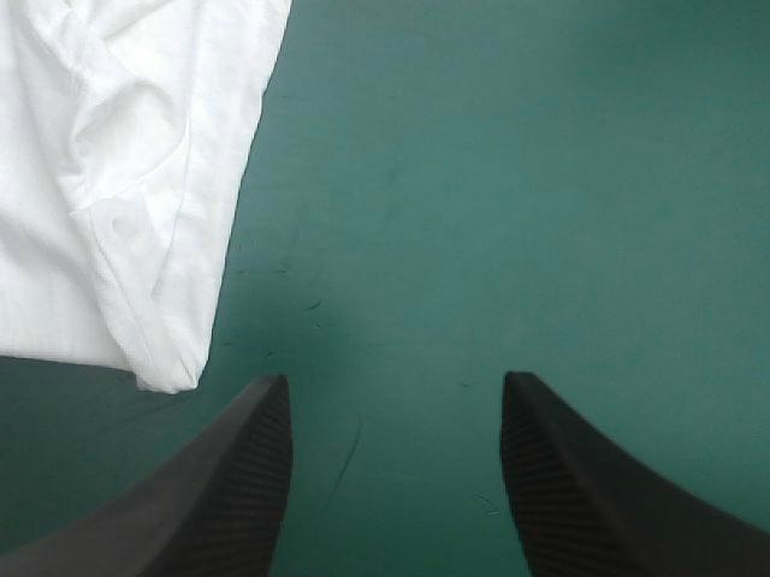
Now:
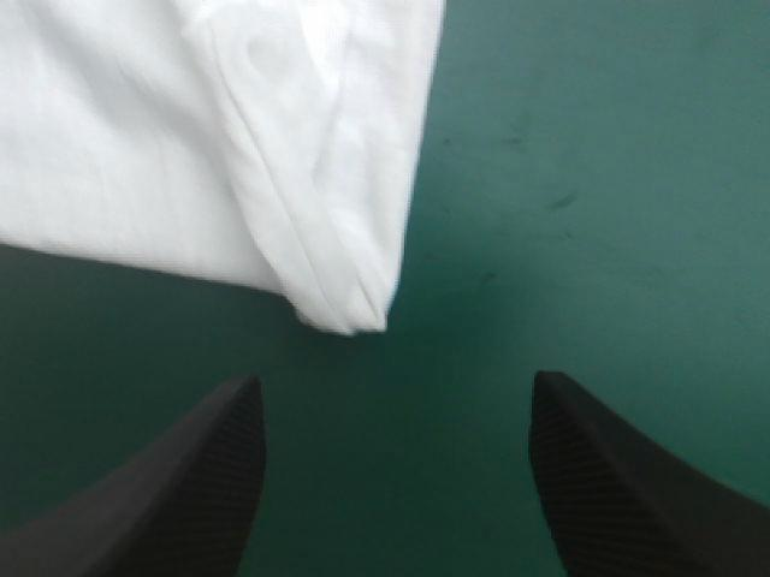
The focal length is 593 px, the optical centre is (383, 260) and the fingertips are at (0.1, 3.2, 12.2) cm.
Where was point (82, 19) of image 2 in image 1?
[1, 204]
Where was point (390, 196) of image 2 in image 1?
[202, 305]
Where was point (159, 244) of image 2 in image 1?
[44, 341]
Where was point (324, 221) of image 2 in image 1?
[157, 320]
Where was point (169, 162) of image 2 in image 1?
[55, 288]
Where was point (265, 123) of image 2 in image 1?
[121, 263]
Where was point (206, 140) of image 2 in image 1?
[82, 274]
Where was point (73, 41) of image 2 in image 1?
out of view
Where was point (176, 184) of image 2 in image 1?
[58, 302]
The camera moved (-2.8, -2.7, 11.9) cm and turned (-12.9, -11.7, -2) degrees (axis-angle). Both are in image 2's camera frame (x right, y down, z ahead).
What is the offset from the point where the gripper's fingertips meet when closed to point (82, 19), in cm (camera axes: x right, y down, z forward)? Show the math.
Match in image 1: (1, 204)
Lens distortion: too large to triangulate
Depth ~ 16.3 cm
Right of the camera = (x - centre x) * depth / focal length = (82 - 383) * 16.3 / 593 = -8.3 cm
Down from the camera = (y - centre y) * depth / focal length = (19 - 260) * 16.3 / 593 = -6.6 cm
From the fingertips = (right, down, depth) - fingertips = (-8.3, -6.6, 16.3) - (0.1, 3.2, 12.2) = (-8.4, -9.8, 4.1) cm
Is that point where the fingertips would close? no
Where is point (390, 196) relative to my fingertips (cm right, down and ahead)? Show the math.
Match in image 1: (202, 305)
Lens distortion: small
Corrected for the turn = (202, 305) rotated by (12.9, 11.7, 2) degrees = (329, 167)
Parallax in x = 329 - 390 = -61 px
Pixels from centre = 329 - 383 = -54 px
Depth = (focal length * move right - pixels from centre * move ahead) / parallax = (593 * (-2.8) - (-54) * 11.9) / (-61) = (-1660.4 - (-642.6)) / (-61) = -1017.8 / (-61) = 16.7 cm
Right of the camera = (x - centre x) * depth / focal length = (390 - 383) * 16.7 / 593 = 0.2 cm
Down from the camera = (y - centre y) * depth / focal length = (196 - 260) * 16.7 / 593 = -1.8 cm
From the fingertips = (right, down, depth) - fingertips = (0.2, -1.8, 16.7) - (0.1, 3.2, 12.2) = (0.1, -5.0, 4.5) cm
Is that point where the fingertips would close? no
